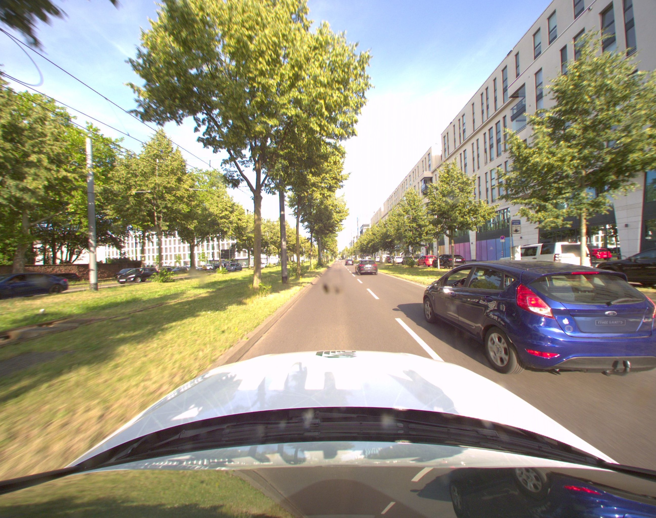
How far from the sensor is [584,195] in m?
8.95

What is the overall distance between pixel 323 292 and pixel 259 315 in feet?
17.7

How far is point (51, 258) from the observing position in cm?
4284

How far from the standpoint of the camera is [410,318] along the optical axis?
237 inches

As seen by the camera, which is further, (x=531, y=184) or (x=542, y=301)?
(x=531, y=184)

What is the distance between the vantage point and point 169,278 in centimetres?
1931

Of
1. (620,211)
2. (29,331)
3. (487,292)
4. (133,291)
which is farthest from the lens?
(620,211)

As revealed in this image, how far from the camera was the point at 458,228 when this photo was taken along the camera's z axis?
1823cm

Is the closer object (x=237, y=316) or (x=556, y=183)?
(x=237, y=316)

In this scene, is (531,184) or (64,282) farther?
(64,282)

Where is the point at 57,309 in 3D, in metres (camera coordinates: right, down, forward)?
(-9.30, 1.73, 8.29)

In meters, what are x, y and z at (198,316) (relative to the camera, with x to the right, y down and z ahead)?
(-3.61, 1.56, 6.60)

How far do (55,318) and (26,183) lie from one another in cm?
736

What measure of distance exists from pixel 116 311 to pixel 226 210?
24.9 m

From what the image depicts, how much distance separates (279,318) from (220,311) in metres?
2.01

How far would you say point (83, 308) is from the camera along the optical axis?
792 centimetres

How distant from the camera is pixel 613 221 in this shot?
1959cm

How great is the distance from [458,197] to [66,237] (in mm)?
51582

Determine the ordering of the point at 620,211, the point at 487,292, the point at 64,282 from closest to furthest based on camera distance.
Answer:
the point at 487,292
the point at 64,282
the point at 620,211

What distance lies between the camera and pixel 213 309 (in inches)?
294

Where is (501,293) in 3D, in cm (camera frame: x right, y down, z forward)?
(233, 48, 339)

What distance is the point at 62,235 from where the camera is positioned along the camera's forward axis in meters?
35.6

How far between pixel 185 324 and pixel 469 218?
1813 centimetres
